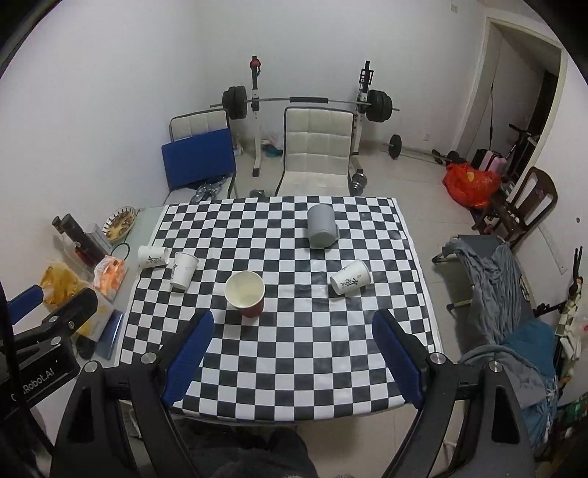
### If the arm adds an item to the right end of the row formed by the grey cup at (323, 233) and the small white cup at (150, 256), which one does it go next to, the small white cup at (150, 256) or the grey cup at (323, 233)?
the grey cup

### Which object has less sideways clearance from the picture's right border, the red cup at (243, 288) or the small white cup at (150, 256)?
the red cup

